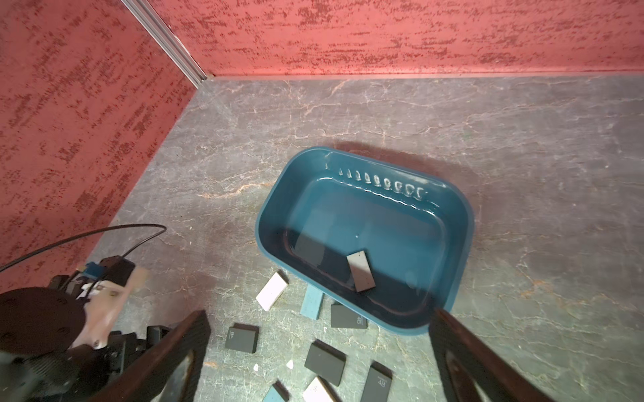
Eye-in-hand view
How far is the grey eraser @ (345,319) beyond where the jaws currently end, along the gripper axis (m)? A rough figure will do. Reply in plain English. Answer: The grey eraser @ (345,319) is 0.12 m ahead.
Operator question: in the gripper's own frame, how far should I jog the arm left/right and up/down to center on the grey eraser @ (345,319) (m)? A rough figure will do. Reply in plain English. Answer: The gripper should go 0.03 m right and 0.16 m down.
